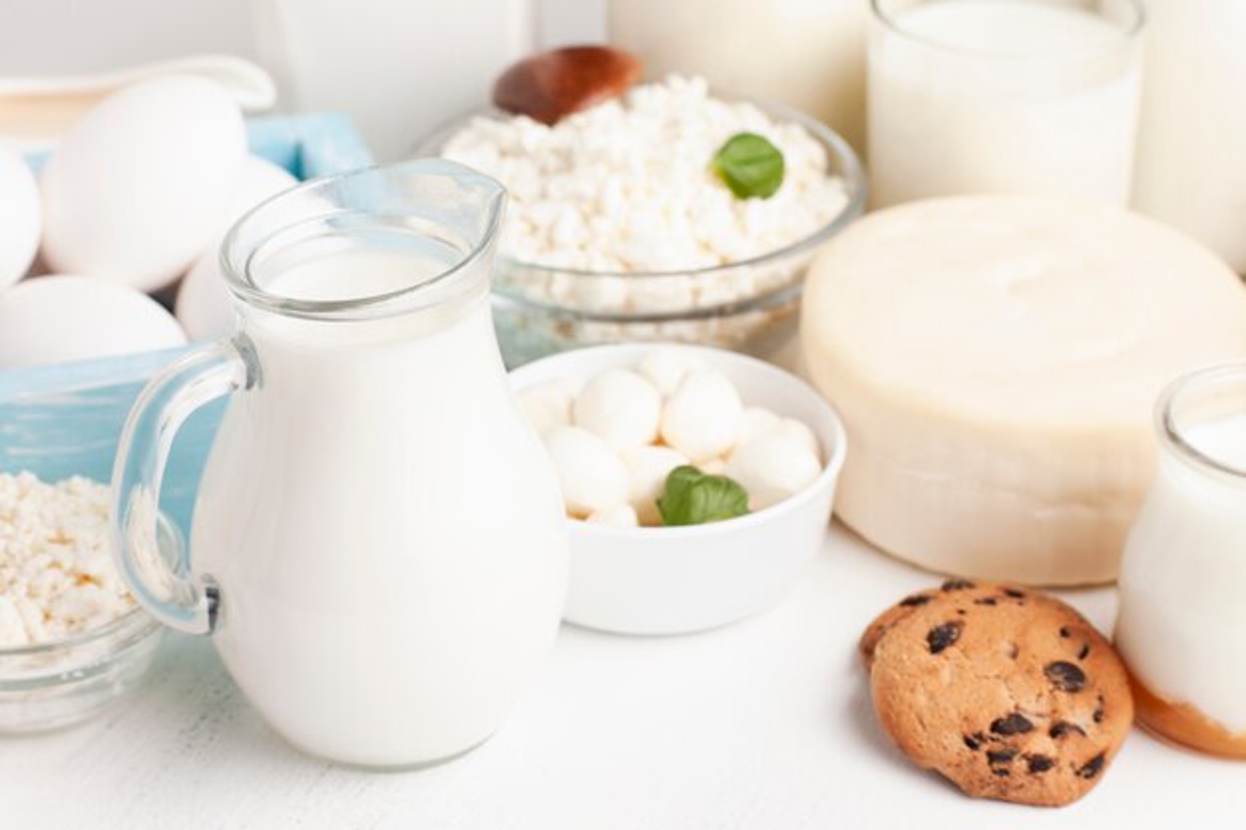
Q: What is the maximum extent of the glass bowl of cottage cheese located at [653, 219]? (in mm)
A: 115
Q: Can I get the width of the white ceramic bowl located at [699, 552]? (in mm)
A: 78
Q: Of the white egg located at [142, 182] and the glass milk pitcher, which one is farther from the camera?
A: white egg
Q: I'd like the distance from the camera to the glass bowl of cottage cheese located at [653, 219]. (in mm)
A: 715
